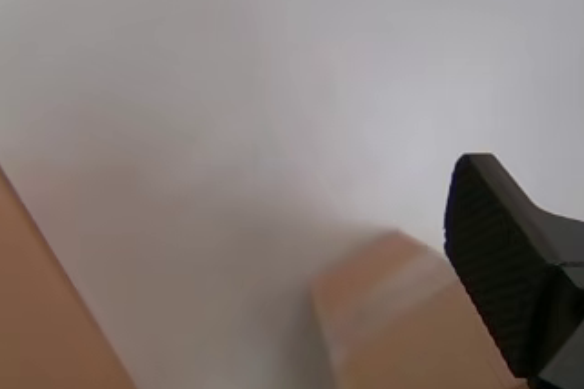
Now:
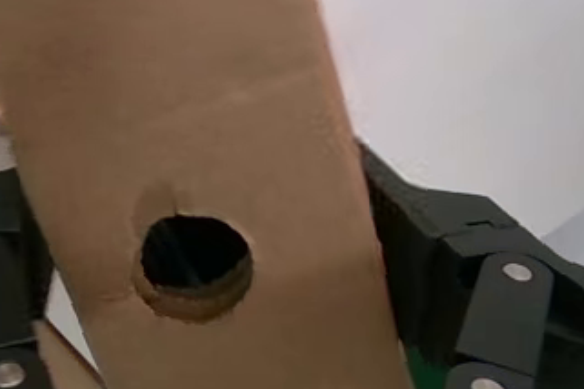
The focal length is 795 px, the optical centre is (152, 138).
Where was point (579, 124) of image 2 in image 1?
out of view
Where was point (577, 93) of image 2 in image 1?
out of view
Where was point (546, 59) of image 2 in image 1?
out of view
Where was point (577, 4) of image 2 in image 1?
out of view
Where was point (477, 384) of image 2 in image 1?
on the gripper
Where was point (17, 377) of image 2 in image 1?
on the gripper
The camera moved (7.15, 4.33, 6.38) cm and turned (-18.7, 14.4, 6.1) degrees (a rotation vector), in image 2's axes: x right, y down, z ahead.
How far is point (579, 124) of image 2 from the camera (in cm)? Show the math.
In image 1: out of view, so can't triangulate
Estimated depth ≈ 38.9 cm
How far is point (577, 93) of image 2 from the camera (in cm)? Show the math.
In image 1: out of view, so can't triangulate
Estimated depth ≈ 38.1 cm
